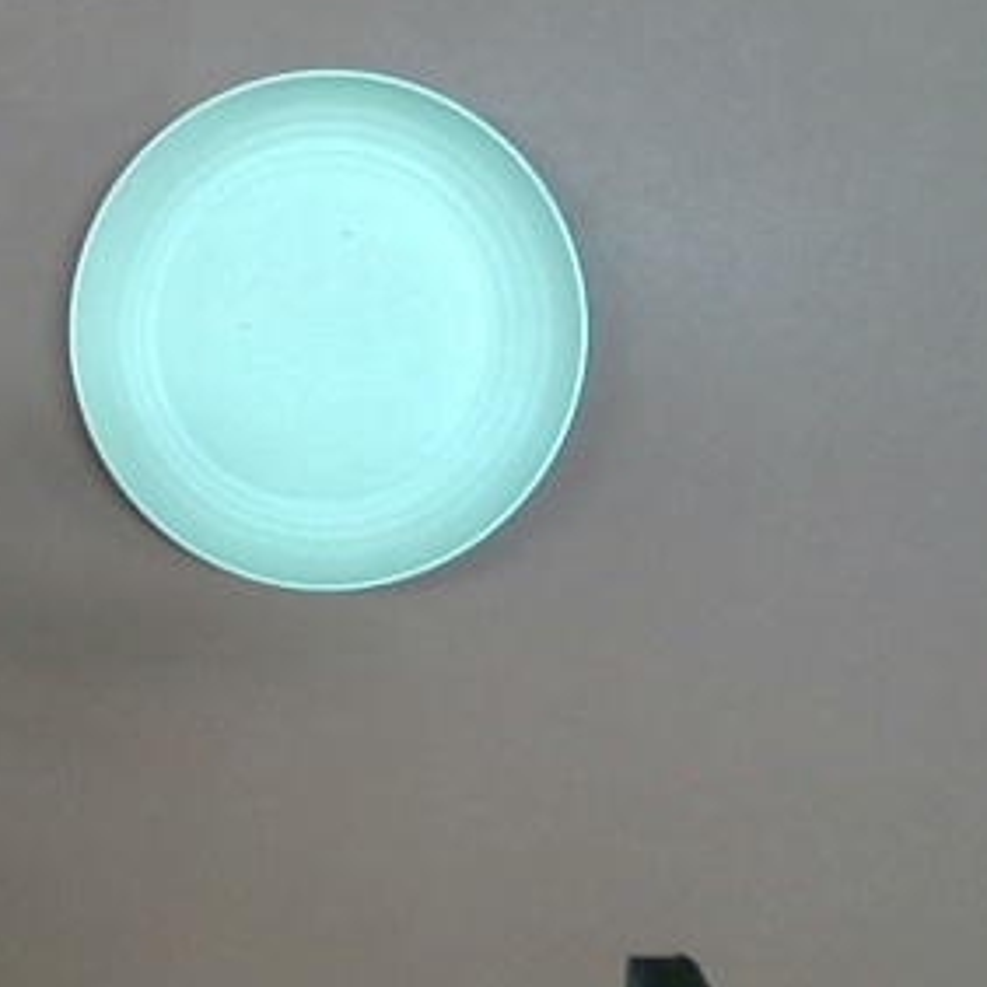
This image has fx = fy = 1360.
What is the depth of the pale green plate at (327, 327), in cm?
59.4
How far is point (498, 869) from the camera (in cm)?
64.8
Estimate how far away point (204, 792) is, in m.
0.643
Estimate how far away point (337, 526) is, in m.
0.616
